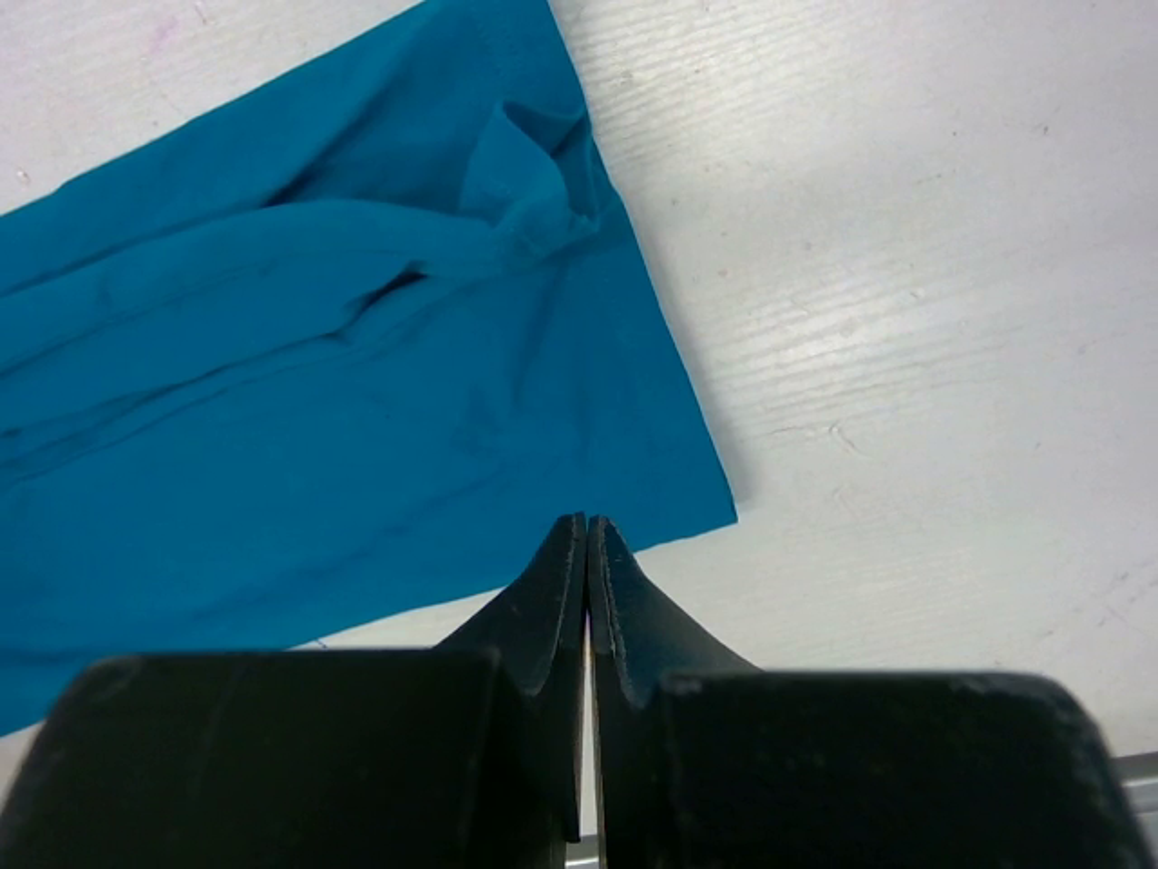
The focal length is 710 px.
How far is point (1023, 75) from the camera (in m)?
0.207
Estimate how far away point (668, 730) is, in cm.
3.2
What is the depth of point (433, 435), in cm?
26.3
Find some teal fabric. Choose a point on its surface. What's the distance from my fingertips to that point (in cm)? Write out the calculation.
Where the fingertips would meet: pixel (586, 531), depth: about 14.9 cm
Teal fabric: pixel (339, 335), depth: about 25.0 cm
Forward = object depth - fingertip depth = 25.0 - 14.9 = 10.1 cm
Right of the fingertips: about -8.8 cm
Down from the fingertips: about -5.7 cm
Distance = sqrt(forward^2 + right^2 + down^2) = sqrt(10.1^2 + (-8.8)^2 + (-5.7)^2) = 14.6 cm
